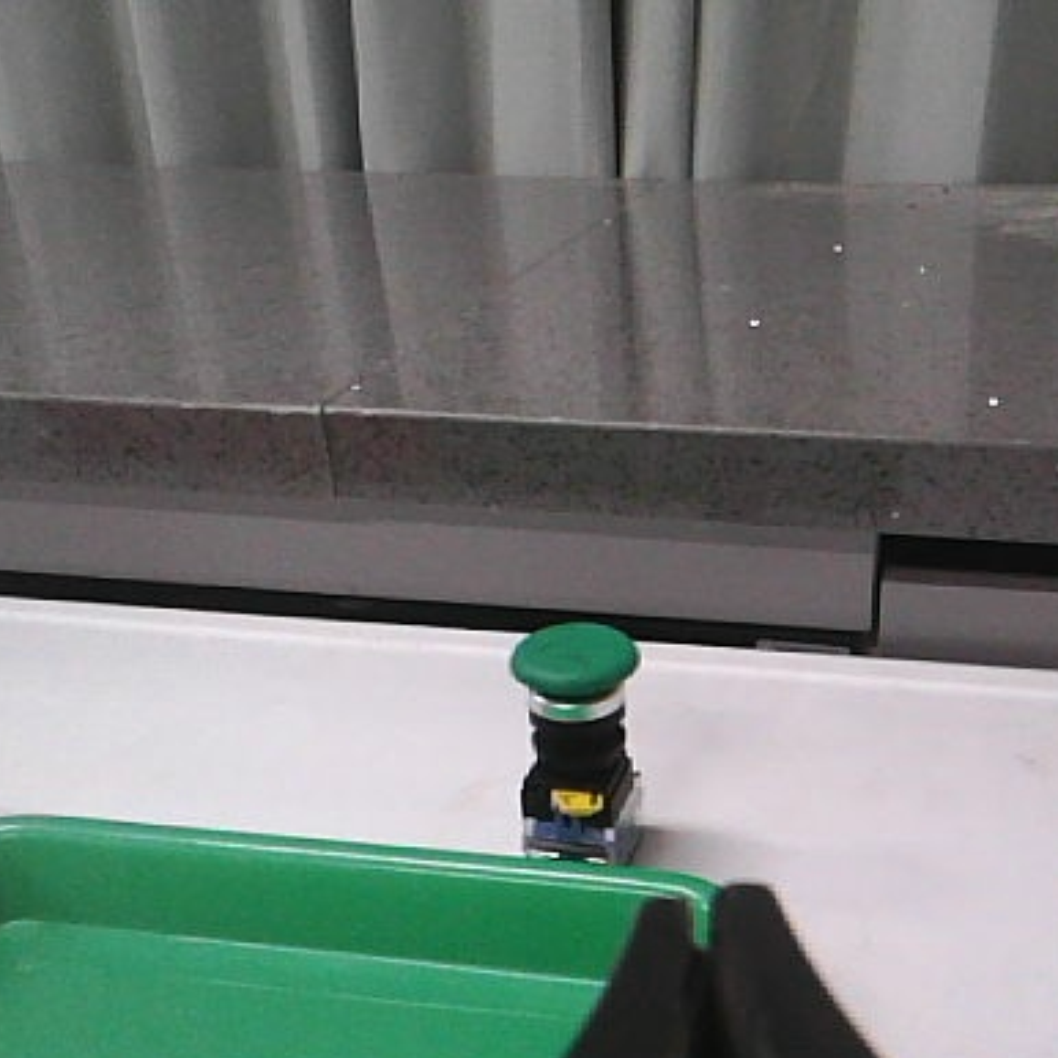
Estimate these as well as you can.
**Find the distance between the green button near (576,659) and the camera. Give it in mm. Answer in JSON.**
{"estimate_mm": 397}

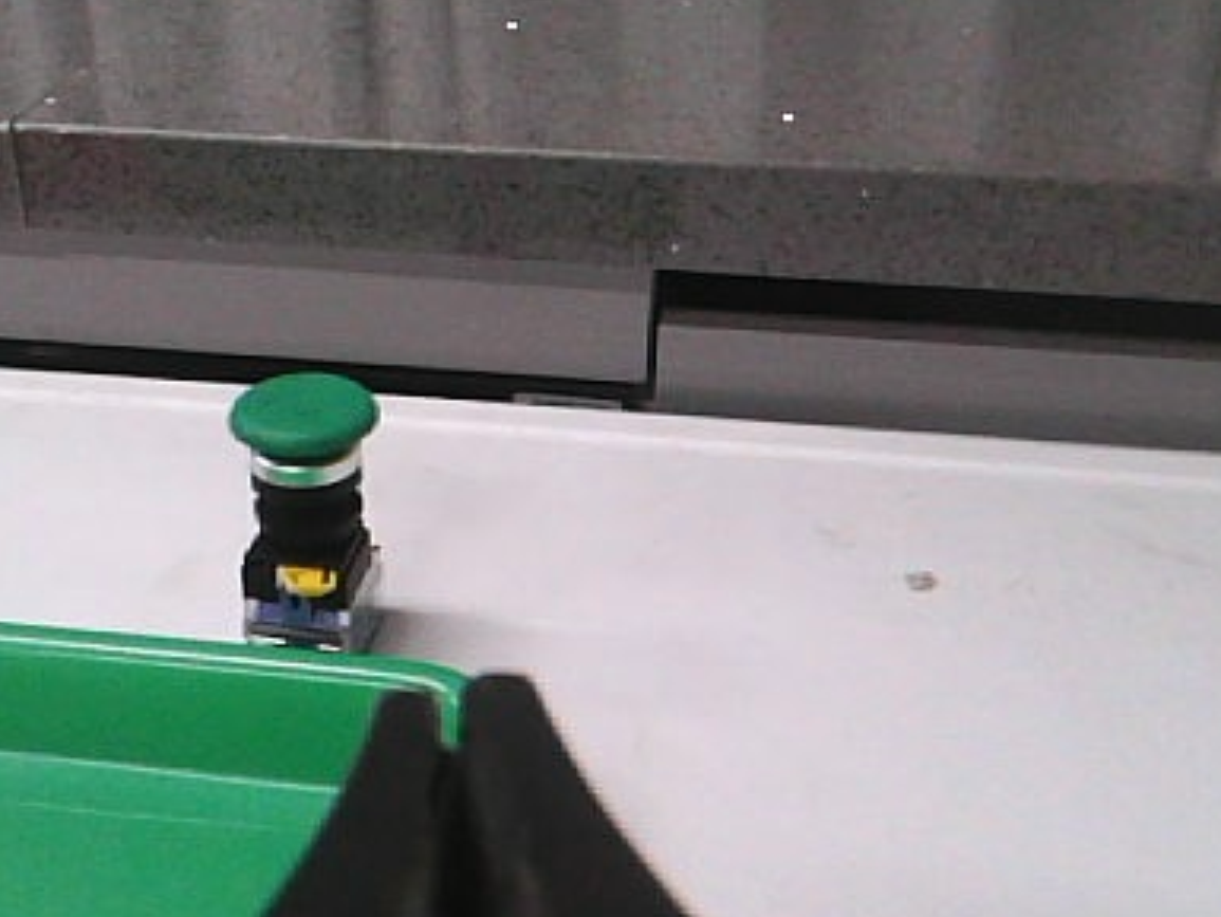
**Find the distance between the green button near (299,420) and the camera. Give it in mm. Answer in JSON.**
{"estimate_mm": 392}

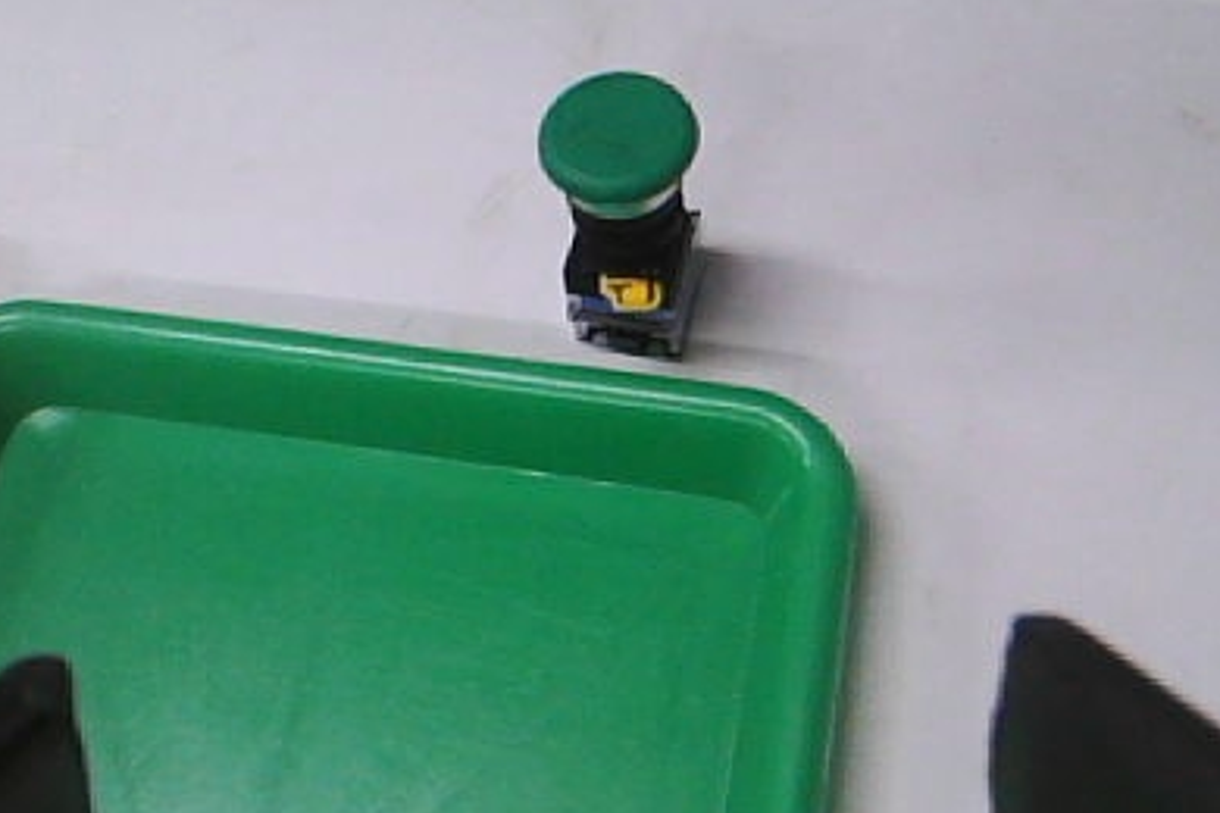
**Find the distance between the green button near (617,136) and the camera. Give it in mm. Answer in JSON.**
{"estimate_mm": 362}

